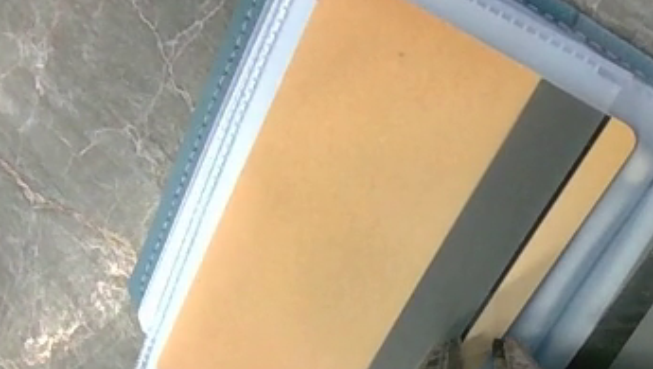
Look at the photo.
> How far back from the lens is the orange card at (351, 224) in centimetres?
approximately 14.1cm
> need distance the orange card at (351, 224) to the spot at pixel (387, 214)
Use centimetres.
approximately 0.6cm
> So how far away from us is the spot at pixel (585, 207) in this picture in centimetres?
approximately 12.9cm
> From the camera's point of view, is the spot at pixel (510, 70) more than 5cm away?
yes
